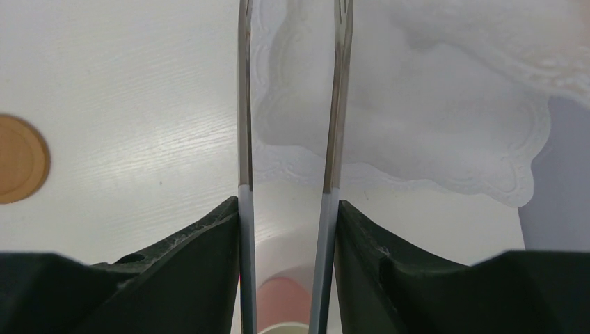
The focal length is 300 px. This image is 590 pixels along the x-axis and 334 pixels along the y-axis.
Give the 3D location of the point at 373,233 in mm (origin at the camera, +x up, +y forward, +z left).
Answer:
(-21, 95, -26)

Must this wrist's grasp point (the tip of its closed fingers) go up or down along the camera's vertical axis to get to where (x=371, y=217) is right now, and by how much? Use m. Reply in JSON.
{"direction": "down", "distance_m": 0.042}

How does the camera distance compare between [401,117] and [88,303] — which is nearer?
[88,303]

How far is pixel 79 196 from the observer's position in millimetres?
310

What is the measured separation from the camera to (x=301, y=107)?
0.612 feet

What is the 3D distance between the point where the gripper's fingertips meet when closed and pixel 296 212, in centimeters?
19.2

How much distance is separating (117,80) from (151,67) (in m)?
0.036

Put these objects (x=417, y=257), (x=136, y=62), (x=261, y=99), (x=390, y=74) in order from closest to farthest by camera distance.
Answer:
(x=417, y=257)
(x=261, y=99)
(x=390, y=74)
(x=136, y=62)

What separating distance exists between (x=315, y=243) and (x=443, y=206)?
16.1cm

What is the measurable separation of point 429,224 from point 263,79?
284mm

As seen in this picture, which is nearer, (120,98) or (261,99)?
(261,99)

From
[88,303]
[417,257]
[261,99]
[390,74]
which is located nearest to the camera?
[88,303]

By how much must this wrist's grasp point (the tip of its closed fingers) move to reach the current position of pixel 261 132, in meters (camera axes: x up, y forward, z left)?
(0.038, 0.028, 0.016)

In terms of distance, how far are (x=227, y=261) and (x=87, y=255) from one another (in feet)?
0.961

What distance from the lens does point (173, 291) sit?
6.0 centimetres

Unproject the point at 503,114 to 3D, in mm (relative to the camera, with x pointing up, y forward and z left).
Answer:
(35, 203, -144)

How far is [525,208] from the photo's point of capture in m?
0.406

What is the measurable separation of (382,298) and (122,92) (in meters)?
0.325

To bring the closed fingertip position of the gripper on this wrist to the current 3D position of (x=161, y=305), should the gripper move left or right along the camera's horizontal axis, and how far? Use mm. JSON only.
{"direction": "left", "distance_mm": 22}

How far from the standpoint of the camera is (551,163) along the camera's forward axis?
362 millimetres

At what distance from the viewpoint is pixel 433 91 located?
0.203 metres

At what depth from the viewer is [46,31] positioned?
29.2 cm

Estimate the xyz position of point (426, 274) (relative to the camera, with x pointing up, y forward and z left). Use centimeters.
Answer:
(-1.7, 4.6, -2.1)

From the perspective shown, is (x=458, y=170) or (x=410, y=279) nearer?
(x=410, y=279)

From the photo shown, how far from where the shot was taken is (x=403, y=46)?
19.8cm

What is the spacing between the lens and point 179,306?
6.4 centimetres

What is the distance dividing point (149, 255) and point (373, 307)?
0.058 metres
